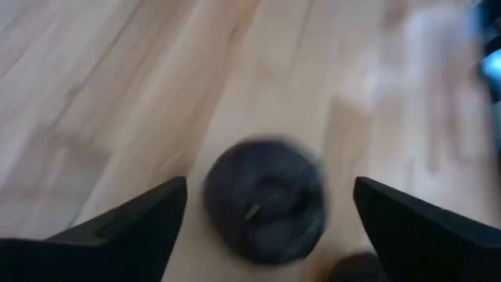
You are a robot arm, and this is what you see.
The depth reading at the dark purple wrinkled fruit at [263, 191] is 11.2 centimetres.
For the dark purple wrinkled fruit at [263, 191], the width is 5.9 centimetres.
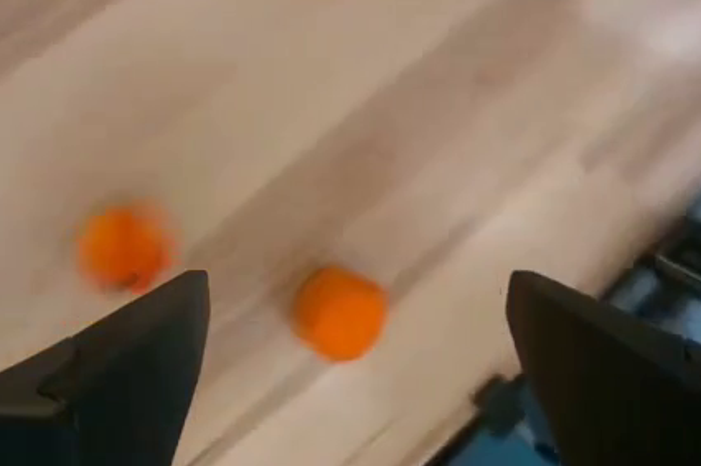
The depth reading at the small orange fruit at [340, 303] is 22.6 centimetres.
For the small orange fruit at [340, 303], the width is 3.9 centimetres.
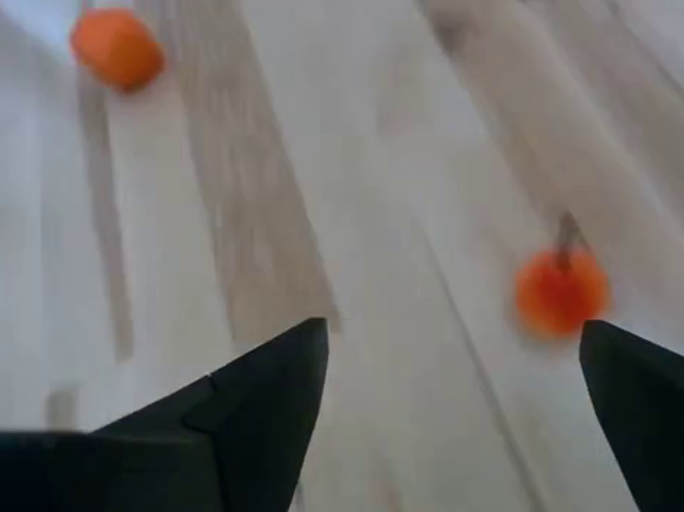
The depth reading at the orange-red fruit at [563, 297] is 16.9 centimetres.
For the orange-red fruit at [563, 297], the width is 3.2 centimetres.
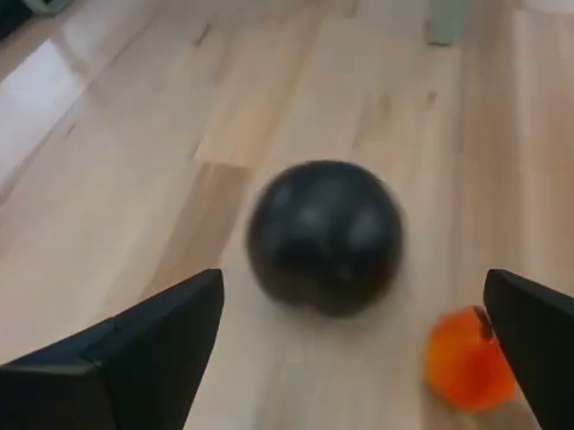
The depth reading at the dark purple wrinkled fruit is 12.0 centimetres.
